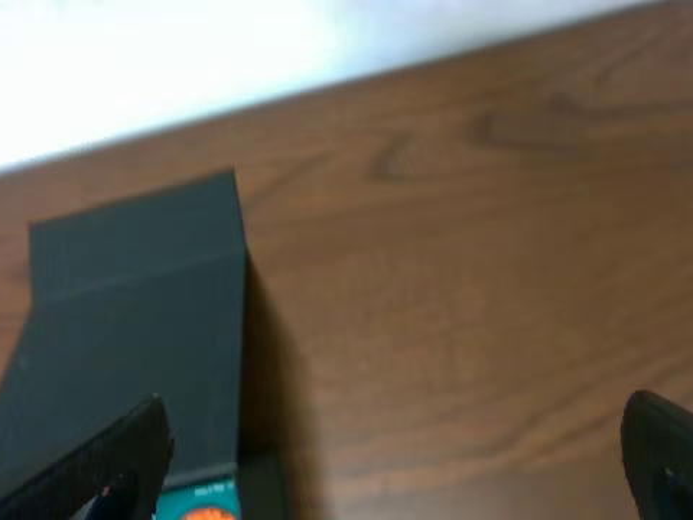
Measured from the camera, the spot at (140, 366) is 36 cm away.
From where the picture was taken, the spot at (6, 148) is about 47 cm away.
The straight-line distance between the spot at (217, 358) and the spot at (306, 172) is 18 cm.
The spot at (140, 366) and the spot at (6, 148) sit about 27 cm from each other.
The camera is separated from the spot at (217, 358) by 35 cm.
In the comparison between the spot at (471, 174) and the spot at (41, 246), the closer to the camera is the spot at (471, 174).
